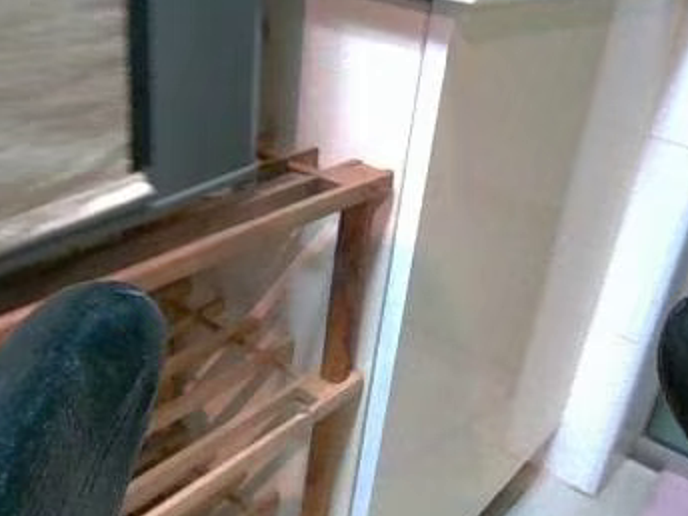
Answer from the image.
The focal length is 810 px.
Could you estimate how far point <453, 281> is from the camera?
697 mm.
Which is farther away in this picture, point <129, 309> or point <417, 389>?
Point <417, 389>.
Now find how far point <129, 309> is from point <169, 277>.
350 mm.
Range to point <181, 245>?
455 mm.
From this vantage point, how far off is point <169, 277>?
436 mm.
